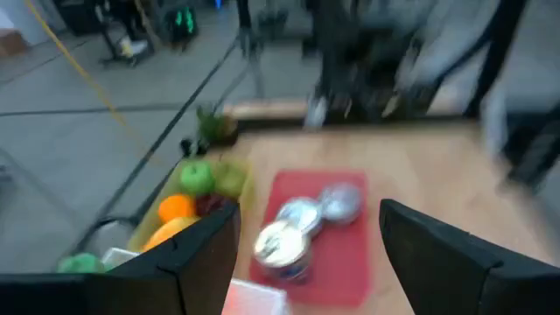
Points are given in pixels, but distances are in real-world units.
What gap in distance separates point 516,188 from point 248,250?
51.4 cm

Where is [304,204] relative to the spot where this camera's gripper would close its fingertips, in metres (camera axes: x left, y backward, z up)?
(-0.031, -0.428, -0.064)

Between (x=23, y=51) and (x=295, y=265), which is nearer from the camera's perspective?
(x=295, y=265)

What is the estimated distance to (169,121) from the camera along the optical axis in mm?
2654

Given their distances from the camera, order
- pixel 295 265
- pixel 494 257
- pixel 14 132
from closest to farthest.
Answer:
1. pixel 494 257
2. pixel 295 265
3. pixel 14 132

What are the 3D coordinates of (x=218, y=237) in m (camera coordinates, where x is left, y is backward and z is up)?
(0.018, -0.081, -0.022)

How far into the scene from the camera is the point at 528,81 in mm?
2110

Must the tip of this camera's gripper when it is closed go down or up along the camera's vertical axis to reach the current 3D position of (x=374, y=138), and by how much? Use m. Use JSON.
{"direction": "up", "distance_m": 0.073}

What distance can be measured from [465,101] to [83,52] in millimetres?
5729

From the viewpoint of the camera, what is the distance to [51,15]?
3783 millimetres

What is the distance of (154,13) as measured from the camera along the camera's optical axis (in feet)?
13.301

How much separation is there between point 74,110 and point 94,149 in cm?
107.8

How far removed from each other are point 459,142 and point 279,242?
1.601ft

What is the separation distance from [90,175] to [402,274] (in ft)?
8.789

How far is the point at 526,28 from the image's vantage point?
108.79 inches

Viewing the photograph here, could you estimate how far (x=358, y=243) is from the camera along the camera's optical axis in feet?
1.640

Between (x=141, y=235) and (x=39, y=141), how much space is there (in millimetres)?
3210

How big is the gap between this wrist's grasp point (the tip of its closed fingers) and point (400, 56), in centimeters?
43.0

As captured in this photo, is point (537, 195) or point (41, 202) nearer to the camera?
point (537, 195)

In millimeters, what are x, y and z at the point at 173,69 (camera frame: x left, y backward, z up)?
(1359, -3530, 1138)

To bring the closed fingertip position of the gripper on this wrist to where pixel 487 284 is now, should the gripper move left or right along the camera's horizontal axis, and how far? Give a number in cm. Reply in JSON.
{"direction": "right", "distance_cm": 3.2}

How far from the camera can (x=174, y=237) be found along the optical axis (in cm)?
7.5

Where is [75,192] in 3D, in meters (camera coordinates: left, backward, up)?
(1.565, -2.124, -0.239)

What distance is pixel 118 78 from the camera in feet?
11.994

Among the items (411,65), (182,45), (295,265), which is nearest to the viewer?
(295,265)

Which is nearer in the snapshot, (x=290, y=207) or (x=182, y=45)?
(x=290, y=207)

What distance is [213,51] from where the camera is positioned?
3.756 meters
